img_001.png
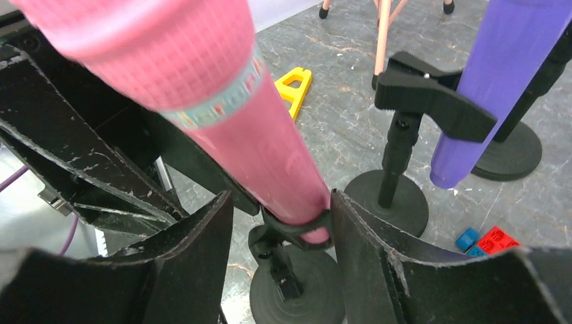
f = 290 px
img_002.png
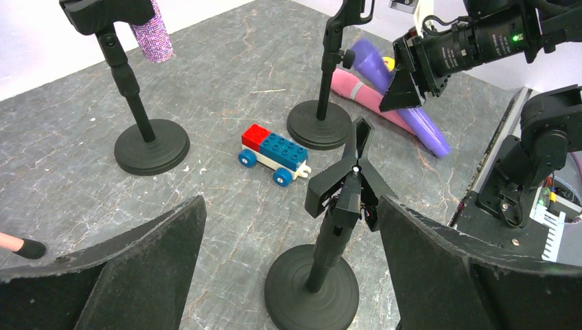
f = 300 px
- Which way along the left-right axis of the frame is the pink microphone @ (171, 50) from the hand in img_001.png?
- Left
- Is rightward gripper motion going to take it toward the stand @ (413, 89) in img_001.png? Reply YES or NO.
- YES
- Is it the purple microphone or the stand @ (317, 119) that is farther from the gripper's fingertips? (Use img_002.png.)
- The stand
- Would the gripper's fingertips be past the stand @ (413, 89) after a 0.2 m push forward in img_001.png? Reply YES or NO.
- YES
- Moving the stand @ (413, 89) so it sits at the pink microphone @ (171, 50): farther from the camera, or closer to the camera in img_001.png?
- Closer
